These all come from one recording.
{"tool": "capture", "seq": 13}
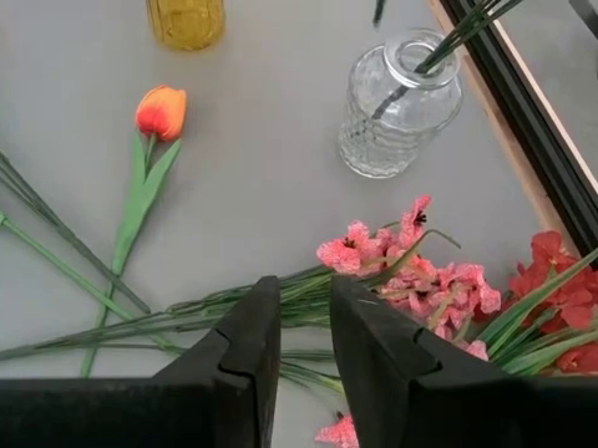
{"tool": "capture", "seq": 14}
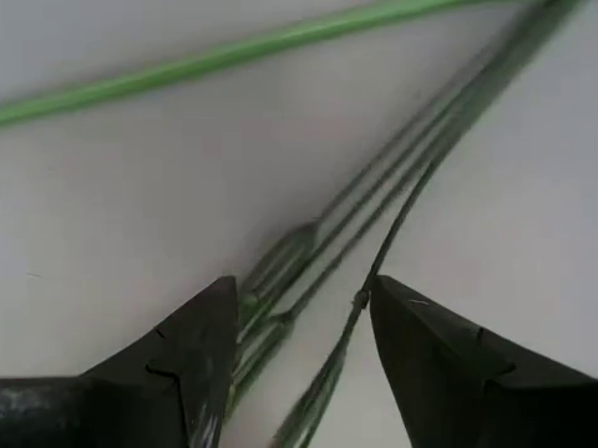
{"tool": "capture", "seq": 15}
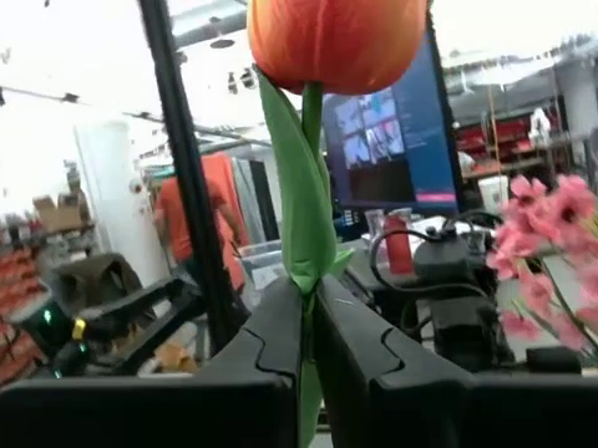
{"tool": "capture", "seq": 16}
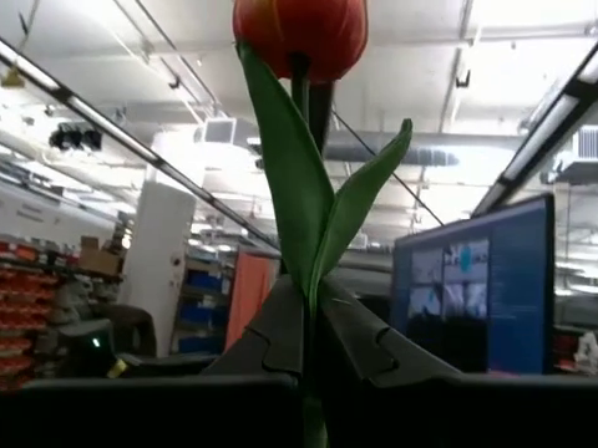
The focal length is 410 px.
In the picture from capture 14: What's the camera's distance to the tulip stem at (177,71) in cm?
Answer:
9.4
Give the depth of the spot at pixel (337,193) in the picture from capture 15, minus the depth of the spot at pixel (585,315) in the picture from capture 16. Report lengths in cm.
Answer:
-291.5
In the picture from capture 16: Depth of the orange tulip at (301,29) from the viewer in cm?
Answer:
10.8
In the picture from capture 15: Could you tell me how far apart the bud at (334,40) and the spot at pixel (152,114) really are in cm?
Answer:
459.6
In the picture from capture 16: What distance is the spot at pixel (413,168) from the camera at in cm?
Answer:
406.3
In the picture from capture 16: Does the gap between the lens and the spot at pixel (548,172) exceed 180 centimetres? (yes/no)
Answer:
Yes.
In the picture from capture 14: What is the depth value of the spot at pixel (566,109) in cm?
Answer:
12.3
